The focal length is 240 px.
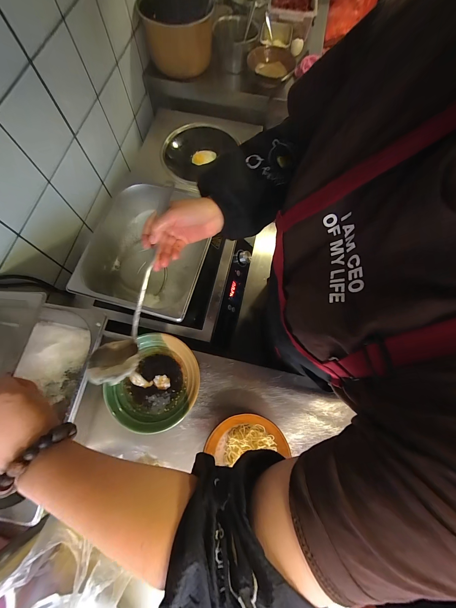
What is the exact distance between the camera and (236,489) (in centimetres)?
19.4

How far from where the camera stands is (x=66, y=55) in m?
0.63

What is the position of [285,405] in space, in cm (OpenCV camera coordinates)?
(12.5, 22.0, 52.9)

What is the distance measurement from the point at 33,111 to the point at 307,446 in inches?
39.13

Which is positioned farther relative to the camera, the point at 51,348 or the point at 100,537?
the point at 51,348

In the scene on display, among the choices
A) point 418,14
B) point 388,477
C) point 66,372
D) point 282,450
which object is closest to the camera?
point 388,477

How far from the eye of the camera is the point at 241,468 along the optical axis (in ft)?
0.71

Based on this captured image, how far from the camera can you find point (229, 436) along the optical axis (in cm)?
48.6

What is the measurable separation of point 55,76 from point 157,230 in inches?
30.96

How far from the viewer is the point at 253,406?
531mm

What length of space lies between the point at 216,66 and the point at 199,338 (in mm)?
955

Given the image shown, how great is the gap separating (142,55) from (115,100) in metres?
0.25

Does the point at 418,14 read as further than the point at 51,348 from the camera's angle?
No

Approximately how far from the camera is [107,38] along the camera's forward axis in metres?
0.71

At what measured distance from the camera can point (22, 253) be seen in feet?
1.81

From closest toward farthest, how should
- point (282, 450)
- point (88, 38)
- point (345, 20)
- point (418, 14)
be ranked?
point (418, 14), point (282, 450), point (88, 38), point (345, 20)

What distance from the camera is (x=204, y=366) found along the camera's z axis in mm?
551

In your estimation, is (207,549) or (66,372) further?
(66,372)

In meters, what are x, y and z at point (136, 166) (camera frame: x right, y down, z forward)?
(-0.335, -0.503, 0.887)

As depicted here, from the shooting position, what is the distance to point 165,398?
19.41 inches

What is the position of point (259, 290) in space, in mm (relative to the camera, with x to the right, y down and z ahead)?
(117, -50, 905)

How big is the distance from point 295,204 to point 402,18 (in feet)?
0.47

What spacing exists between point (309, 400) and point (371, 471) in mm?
408
